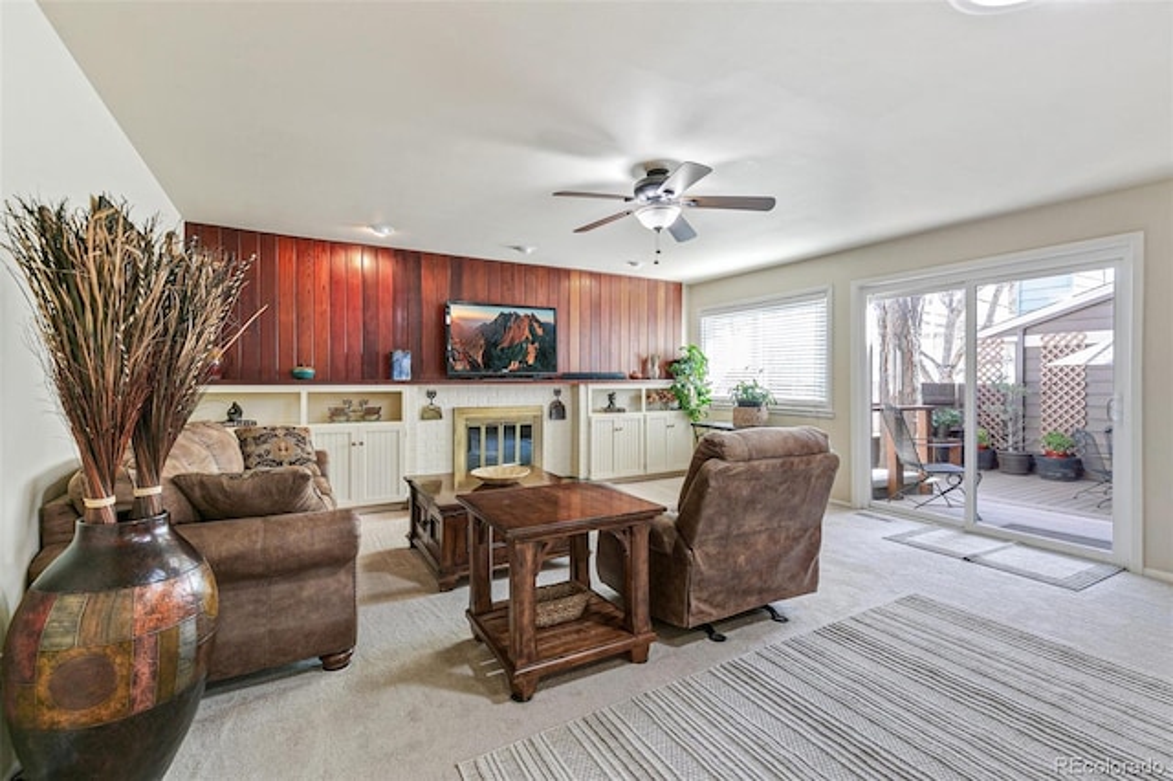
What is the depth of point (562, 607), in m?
2.447
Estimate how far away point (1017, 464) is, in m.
4.035
